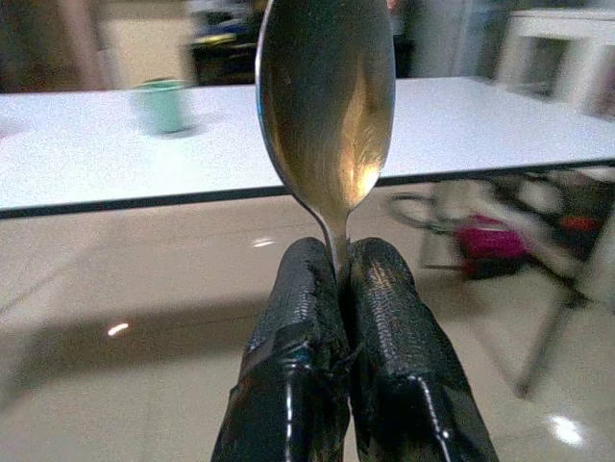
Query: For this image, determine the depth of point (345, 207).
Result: around 107 millimeters
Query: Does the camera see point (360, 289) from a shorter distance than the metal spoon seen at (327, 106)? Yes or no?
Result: yes
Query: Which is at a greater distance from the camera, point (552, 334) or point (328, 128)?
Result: point (552, 334)
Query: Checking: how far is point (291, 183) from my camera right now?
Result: around 100 millimeters
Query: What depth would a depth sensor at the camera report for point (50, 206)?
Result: around 442 millimeters
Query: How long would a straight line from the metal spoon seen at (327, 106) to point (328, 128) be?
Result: around 6 millimeters
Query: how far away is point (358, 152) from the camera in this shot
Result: around 108 millimeters
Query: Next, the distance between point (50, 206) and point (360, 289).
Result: around 477 millimeters
